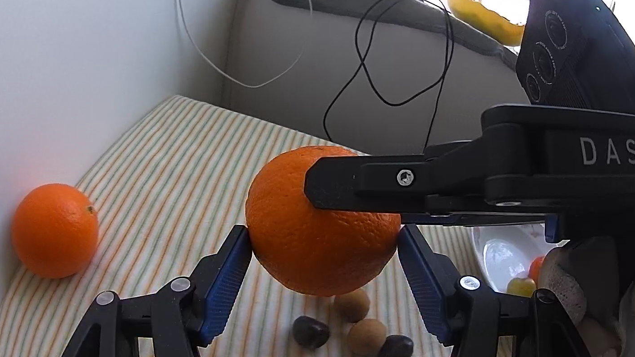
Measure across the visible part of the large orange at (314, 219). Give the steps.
Physical span: about 6.5 cm
Edges: (271, 160), (363, 285)
Span in pixels = sqrt((363 - 271)^2 + (285 - 160)^2) = 155 px
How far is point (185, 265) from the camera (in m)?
0.17
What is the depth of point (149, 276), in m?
0.15
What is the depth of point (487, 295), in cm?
6.4
